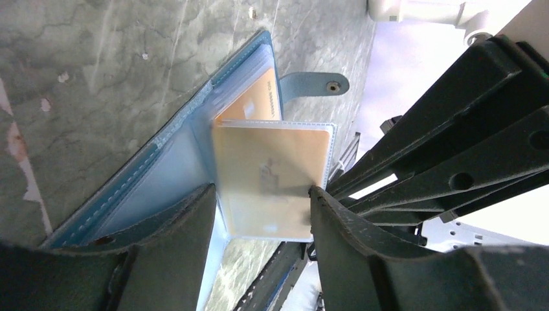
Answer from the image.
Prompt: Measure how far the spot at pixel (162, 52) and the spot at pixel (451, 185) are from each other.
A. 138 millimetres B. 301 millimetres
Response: A. 138 millimetres

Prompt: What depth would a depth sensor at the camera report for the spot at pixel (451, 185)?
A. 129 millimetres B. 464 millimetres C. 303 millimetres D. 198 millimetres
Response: A. 129 millimetres

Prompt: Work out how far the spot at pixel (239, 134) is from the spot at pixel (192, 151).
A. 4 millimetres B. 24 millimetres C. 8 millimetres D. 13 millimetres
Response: B. 24 millimetres

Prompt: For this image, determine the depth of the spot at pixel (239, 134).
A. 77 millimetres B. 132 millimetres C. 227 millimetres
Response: B. 132 millimetres

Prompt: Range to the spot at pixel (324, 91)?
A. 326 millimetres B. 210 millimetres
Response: B. 210 millimetres

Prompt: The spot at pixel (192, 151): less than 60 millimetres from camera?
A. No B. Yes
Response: A. No

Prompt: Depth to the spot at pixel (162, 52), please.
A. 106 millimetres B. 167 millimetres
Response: A. 106 millimetres

